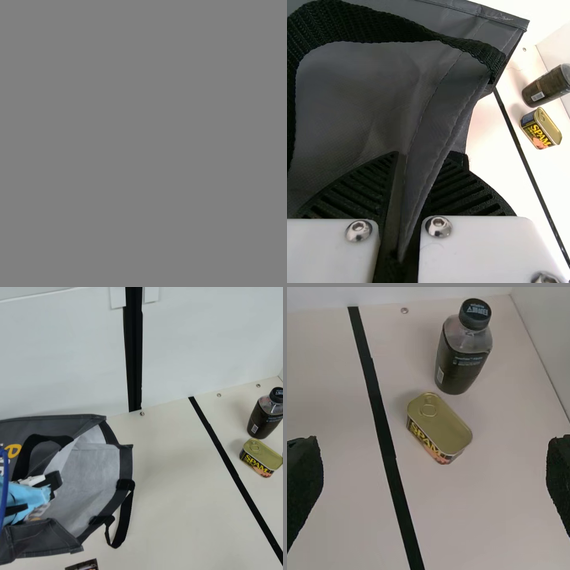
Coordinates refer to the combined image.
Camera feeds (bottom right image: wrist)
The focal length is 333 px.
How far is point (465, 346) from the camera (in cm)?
43.7
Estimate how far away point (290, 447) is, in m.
0.104
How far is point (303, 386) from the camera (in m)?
0.500
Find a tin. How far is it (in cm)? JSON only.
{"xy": [439, 427], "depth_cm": 46.4}
